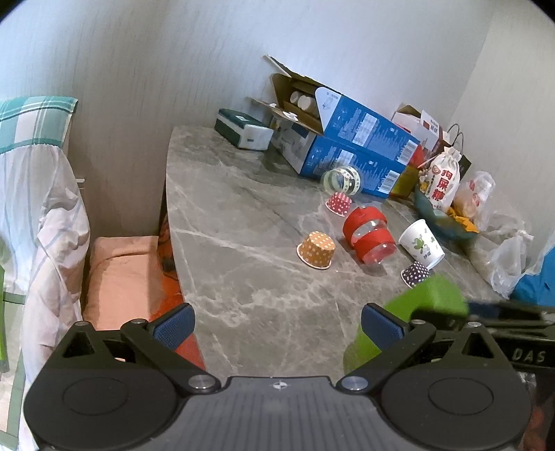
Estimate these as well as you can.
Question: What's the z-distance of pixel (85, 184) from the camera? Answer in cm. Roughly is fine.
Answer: Roughly 58 cm

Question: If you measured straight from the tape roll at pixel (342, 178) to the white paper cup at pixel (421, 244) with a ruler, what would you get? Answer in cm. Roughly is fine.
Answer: Roughly 21 cm

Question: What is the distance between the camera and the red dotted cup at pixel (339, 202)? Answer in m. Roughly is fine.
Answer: Roughly 0.47 m

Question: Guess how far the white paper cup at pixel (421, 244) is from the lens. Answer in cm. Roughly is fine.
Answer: Roughly 42 cm

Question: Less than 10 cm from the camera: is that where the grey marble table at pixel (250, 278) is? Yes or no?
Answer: No

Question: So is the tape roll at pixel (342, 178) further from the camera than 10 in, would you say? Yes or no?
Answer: Yes

